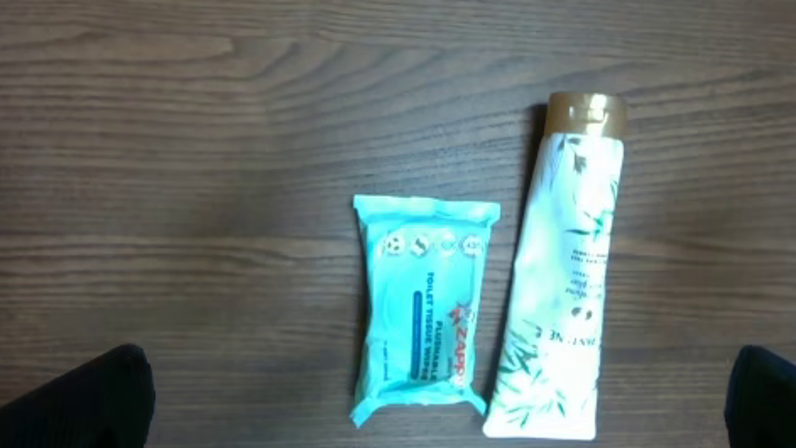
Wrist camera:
How far away along the pointing direction is the blue packet at (425, 234) from the gripper fingertips? Roughly is fine.
To be level with the blue packet at (425, 234), the gripper must still advance 20 centimetres.
Is the gripper currently to the right of the tube at (550, 364), so that it must move left? Yes or no?
No
Does the ray from the fingers go within 5 centimetres of the blue packet at (425, 234)? Yes or no?
No
What's the distance to the tube at (550, 364) from the camera position? Roughly is fine.
The tube at (550, 364) has a depth from the camera of 32 centimetres.
